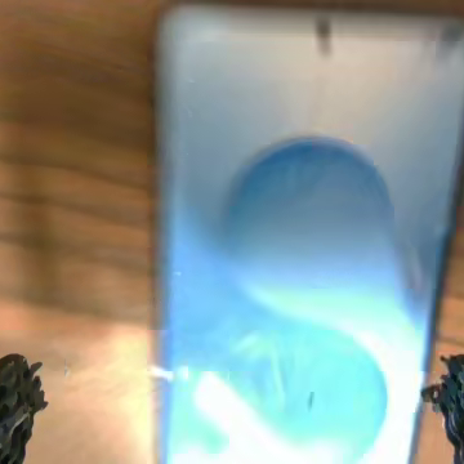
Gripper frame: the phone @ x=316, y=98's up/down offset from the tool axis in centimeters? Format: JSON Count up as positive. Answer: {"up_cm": 5.6}
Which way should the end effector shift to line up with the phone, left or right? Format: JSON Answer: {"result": "right"}
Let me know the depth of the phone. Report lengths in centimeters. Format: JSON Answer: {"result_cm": 10.8}
